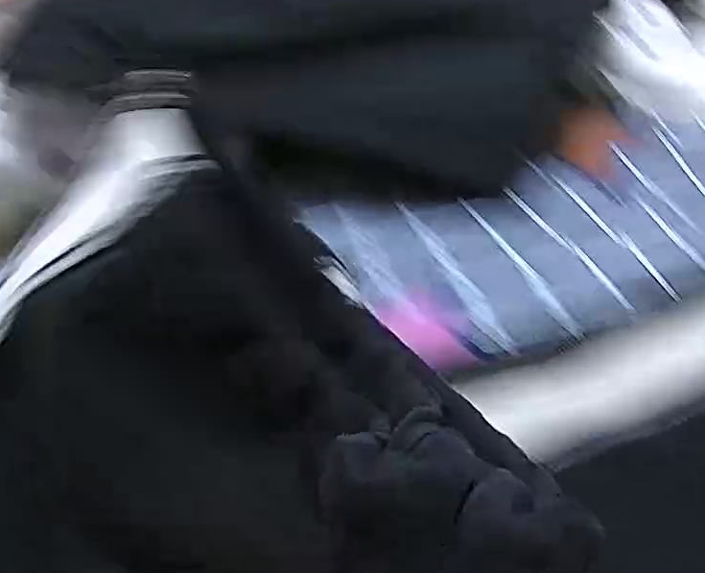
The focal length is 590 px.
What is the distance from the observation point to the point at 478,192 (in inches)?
16.64

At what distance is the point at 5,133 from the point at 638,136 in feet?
1.923

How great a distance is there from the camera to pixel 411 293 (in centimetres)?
35.9

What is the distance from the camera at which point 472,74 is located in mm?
428

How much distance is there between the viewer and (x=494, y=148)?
0.422m

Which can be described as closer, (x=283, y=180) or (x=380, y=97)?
(x=380, y=97)

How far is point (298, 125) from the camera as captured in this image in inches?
16.61

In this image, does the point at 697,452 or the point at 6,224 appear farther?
the point at 6,224

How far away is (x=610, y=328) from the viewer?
12.11 inches

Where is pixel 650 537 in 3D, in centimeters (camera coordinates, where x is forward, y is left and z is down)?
(18.3, -11.0, 8.9)

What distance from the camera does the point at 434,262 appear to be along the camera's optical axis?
1.265ft

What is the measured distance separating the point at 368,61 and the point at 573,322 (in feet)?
0.825

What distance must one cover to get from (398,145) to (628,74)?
38.4 cm

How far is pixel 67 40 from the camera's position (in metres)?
0.425

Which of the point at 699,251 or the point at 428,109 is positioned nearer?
the point at 699,251

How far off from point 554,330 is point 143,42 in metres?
0.368

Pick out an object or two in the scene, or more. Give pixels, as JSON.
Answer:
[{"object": "black pants", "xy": [462, 498]}]

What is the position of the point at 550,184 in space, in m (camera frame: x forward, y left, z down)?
(0.469, -0.161, -0.089)
